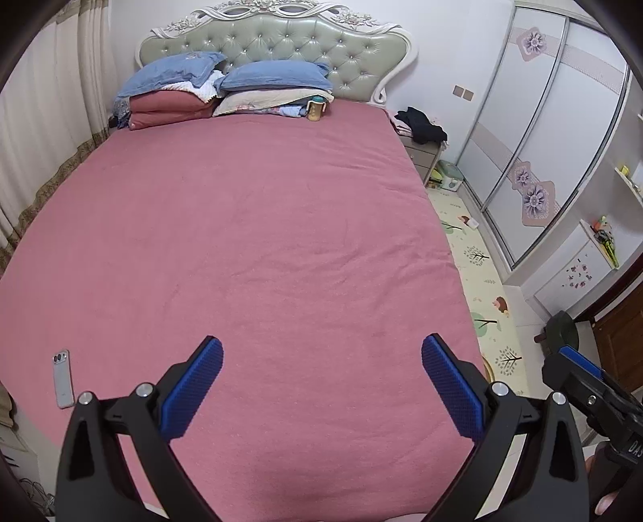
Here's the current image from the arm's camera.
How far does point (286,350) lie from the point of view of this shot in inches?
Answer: 19 inches
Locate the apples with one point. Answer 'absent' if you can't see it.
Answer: absent
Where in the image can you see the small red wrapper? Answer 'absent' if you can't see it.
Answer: absent
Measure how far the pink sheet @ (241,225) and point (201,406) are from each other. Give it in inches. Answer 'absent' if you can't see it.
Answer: 19 inches
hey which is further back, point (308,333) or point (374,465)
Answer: point (308,333)
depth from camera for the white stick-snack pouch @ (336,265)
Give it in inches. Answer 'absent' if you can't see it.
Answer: absent
